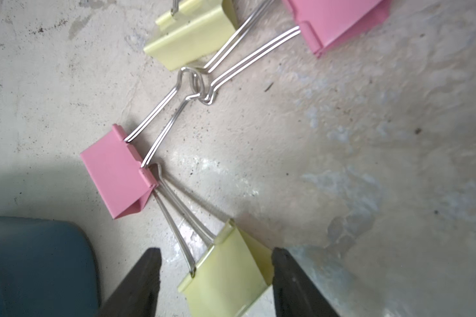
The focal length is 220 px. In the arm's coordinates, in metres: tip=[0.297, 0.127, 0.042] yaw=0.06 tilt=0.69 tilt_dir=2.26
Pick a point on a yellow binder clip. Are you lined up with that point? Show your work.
Yellow binder clip: at (194, 29)
Where the gripper would land if it went straight down: (231, 250)
Error right in the image ≈ -0.016 m
Error up in the image ≈ 0.105 m
Image right, in the arm's axes = (cos(yaw), sin(yaw)) = (cos(0.06), sin(0.06)) = (0.998, 0.060)
Image up, in the arm's axes = (-sin(yaw), cos(yaw)) = (-0.060, 0.998)
Move = error right · image right + error up · image up = -0.016 · (0.998, 0.060) + 0.105 · (-0.060, 0.998) = (-0.022, 0.104) m
Goal = tip + move = (0.297, 0.127) + (-0.022, 0.104) = (0.275, 0.231) m
Distance to move = √((-0.022)² + 0.104²) = 0.106 m
Lined up (within 0.02 m)? 0.106 ≥ 0.02, so no
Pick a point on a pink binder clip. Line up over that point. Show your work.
Pink binder clip: at (126, 183)
Where the gripper would land if it went straight down: (231, 250)
Error right in the image ≈ -0.070 m
Error up in the image ≈ 0.027 m
Image right, in the arm's axes = (cos(yaw), sin(yaw)) = (cos(0.06), sin(0.06)) = (0.998, 0.060)
Image up, in the arm's axes = (-sin(yaw), cos(yaw)) = (-0.060, 0.998)
Move = error right · image right + error up · image up = -0.070 · (0.998, 0.060) + 0.027 · (-0.060, 0.998) = (-0.071, 0.023) m
Goal = tip + move = (0.297, 0.127) + (-0.071, 0.023) = (0.226, 0.150) m
Distance to move = √((-0.071)² + 0.023²) = 0.075 m
Lined up to begin with (within 0.02 m)? 0.075 ≥ 0.02, so no
